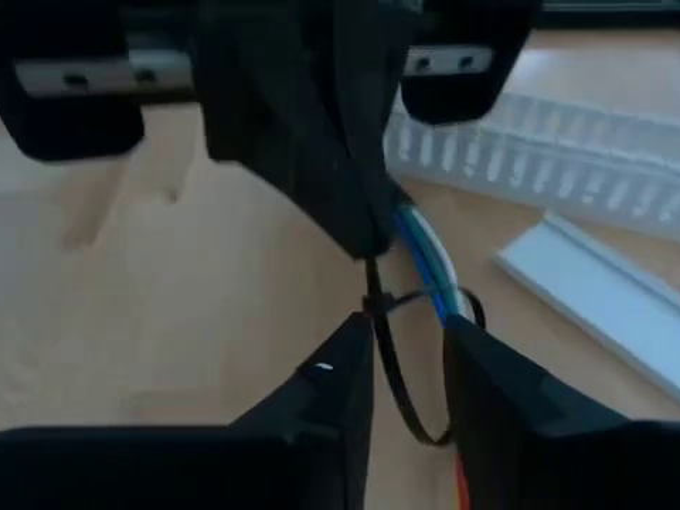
What distance is the point at (414, 350) from the camera at?
Options: 3.3 cm | 11.7 cm | 21.8 cm | 6.2 cm
21.8 cm
Is the point at (658, 370) farther from the camera than the point at (503, 242)?
Options: No | Yes
No
how far away is the point at (633, 159) from the point at (513, 196)
Options: 6.9 cm | 14.9 cm
6.9 cm
Tell me the distance between the point at (414, 350) and the point at (503, 242).
Options: 13.8 cm | 9.4 cm
9.4 cm
